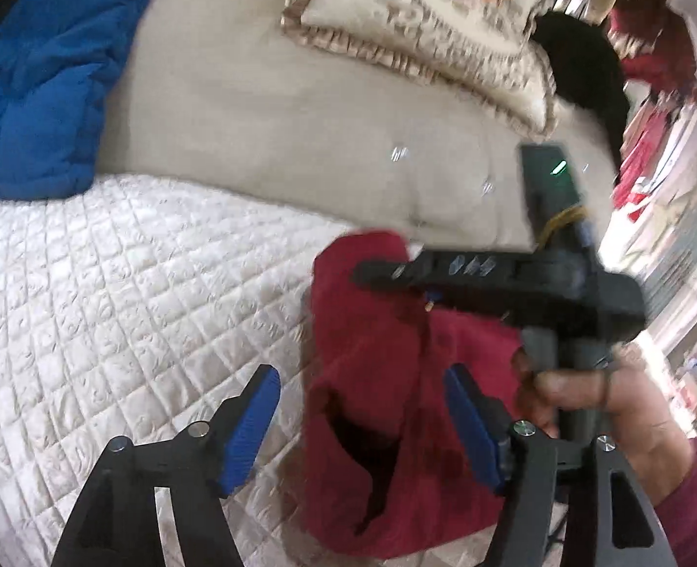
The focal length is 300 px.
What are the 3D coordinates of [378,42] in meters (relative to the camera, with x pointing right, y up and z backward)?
(0.035, 0.319, -0.302)

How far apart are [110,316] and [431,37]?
0.471 metres

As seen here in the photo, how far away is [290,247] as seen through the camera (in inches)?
13.70

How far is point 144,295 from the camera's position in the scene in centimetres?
22.8

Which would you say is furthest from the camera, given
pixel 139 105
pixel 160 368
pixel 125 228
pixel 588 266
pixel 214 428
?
pixel 139 105

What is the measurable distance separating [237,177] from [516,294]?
0.404m

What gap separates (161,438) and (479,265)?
22.1cm

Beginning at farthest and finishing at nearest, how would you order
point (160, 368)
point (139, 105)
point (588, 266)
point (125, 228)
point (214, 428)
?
point (139, 105)
point (125, 228)
point (160, 368)
point (588, 266)
point (214, 428)

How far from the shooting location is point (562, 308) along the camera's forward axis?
0.338ft

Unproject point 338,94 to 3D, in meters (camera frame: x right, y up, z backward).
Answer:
(-0.015, 0.253, -0.346)

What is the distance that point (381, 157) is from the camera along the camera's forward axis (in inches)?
15.60

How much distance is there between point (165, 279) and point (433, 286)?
9.59 inches

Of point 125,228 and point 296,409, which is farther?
point 125,228

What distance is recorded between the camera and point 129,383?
0.563 ft

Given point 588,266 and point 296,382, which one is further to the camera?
point 296,382

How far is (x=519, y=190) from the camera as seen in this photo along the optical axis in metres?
0.432

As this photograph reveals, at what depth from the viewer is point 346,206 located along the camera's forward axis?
1.423 ft

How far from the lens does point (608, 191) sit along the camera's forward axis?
19.12 inches

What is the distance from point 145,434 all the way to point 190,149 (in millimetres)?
378

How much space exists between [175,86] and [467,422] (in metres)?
0.484

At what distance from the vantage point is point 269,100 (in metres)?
0.341

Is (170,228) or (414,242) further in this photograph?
(414,242)

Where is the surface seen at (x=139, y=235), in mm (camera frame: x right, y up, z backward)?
(-232, 54, -270)
